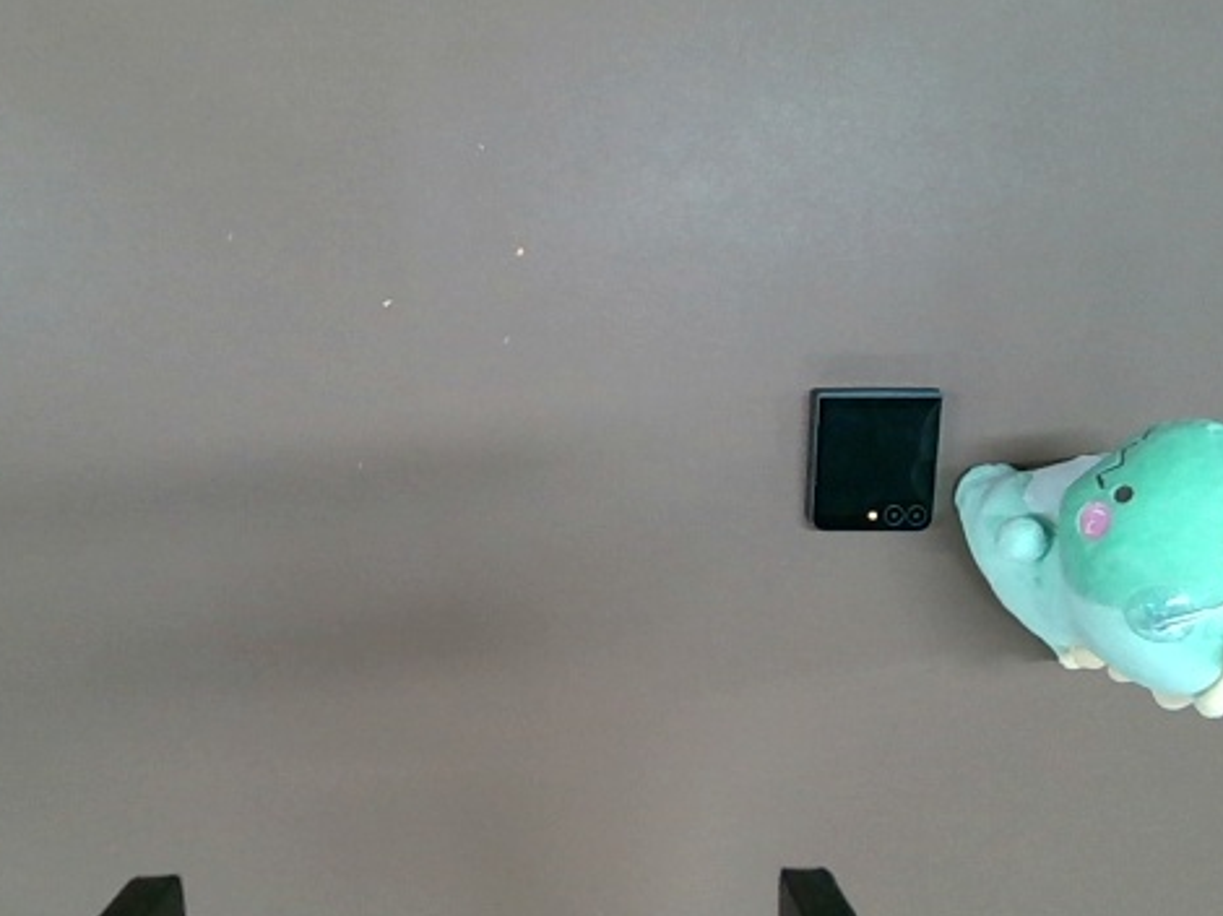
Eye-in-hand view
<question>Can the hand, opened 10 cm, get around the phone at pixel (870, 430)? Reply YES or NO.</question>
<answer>YES</answer>
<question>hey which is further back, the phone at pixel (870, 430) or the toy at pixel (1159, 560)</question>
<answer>phone</answer>
